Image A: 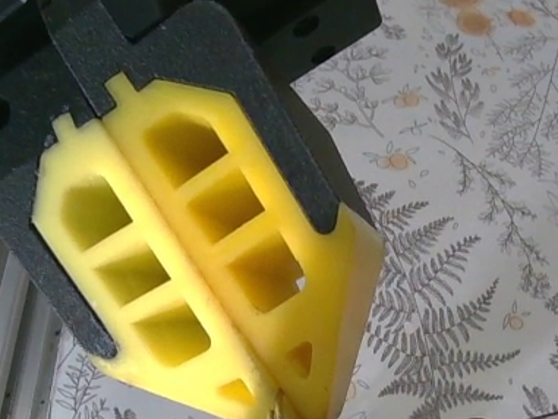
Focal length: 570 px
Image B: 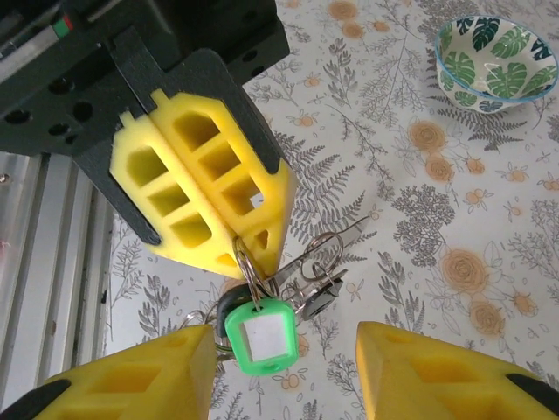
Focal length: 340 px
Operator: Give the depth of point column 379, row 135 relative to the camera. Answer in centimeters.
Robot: About 36.2 centimeters from the camera.
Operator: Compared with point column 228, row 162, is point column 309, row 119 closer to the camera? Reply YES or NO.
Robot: NO
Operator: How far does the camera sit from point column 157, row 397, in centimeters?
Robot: Its depth is about 5.9 centimeters.
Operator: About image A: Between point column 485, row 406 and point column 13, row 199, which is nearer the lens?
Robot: point column 13, row 199
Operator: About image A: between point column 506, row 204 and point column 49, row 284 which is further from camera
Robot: I'd go with point column 506, row 204.
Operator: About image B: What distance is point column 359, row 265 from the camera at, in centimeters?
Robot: Around 30.0 centimeters.
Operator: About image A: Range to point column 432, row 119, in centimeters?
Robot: Somewhere near 38.7 centimeters.
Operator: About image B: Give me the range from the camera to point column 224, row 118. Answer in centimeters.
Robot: That's 9.7 centimeters.
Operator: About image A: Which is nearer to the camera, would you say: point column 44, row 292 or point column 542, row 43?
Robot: Going with point column 44, row 292.
